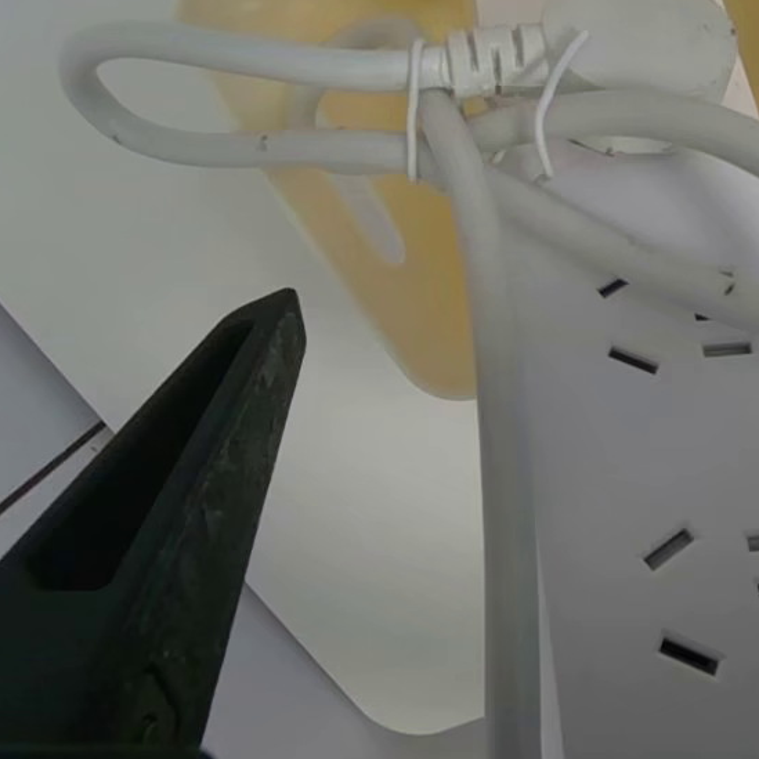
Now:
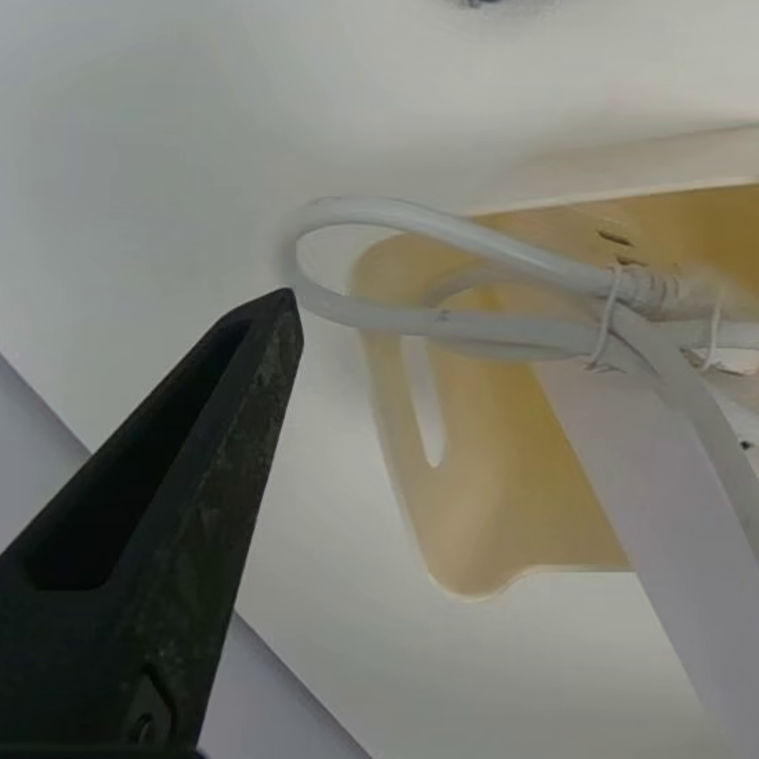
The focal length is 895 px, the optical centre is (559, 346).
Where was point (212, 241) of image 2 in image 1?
[113, 1]
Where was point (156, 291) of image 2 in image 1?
[44, 61]
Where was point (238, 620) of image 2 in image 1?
hidden
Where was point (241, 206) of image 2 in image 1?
out of view
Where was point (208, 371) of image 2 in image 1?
on the gripper
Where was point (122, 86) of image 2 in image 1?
out of view
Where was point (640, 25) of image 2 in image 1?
out of view
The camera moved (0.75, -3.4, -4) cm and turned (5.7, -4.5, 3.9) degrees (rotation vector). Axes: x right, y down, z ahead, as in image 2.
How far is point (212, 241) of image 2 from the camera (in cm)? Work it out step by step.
Same point in image 1: (113, 1)
Lens distortion: small
Without the rotation = (113, 1) rotated by (-5.7, 4.5, -3.9) degrees = (192, 136)
Parallax in y = 136 - 241 = -105 px
Pixels from centre = 136 - 346 = -210 px
Depth = (focal length * move down - pixels from centre * move ahead) / parallax = (895 * (-3.4) - (-210) * (-4)) / (-105) = (-3043 - 840) / (-105) = -3883 / (-105) = 37.0 cm
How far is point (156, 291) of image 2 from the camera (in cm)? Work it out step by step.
Same point in image 1: (44, 61)
Lens distortion: small
Without the rotation = (44, 61) rotated by (-5.7, 4.5, -3.9) degrees = (131, 196)
Parallax in y = 196 - 291 = -95 px
Pixels from centre = 196 - 346 = -150 px
Depth = (focal length * move down - pixels from centre * move ahead) / parallax = (895 * (-3.4) - (-150) * (-4)) / (-95) = (-3043 - 600) / (-95) = -3643 / (-95) = 38.3 cm
